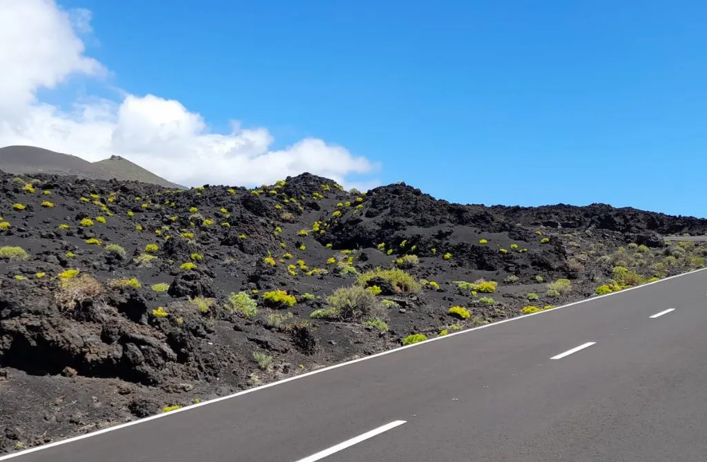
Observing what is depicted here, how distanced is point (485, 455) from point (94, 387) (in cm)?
705

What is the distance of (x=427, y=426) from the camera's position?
6.48m

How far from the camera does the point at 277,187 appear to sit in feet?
206

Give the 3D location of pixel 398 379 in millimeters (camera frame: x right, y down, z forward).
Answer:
(761, 2543, 9078)

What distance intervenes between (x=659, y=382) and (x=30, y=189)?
42.8 meters

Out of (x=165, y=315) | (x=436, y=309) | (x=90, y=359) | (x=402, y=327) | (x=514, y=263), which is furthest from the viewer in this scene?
(x=514, y=263)

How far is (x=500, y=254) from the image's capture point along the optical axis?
3325cm

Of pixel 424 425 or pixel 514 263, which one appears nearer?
pixel 424 425

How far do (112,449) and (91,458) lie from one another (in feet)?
1.02

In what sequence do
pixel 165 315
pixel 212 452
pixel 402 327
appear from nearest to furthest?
pixel 212 452 < pixel 165 315 < pixel 402 327

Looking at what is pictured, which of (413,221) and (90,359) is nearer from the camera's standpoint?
(90,359)

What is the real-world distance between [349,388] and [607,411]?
12.6 ft

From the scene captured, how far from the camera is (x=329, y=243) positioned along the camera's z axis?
4619 centimetres

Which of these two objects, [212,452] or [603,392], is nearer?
[212,452]

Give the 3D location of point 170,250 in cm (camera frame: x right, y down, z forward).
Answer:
(-1050, 113, 3044)

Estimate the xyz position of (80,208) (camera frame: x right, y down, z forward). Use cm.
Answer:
(-1971, -162, 3834)

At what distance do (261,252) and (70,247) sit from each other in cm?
1351

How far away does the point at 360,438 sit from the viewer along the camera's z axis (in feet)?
20.4

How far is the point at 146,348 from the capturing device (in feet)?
34.4

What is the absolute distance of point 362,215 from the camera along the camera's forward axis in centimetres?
4972

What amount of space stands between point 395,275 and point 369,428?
49.1 feet

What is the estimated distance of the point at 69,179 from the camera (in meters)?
54.2

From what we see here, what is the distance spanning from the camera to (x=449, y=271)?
31.5 metres
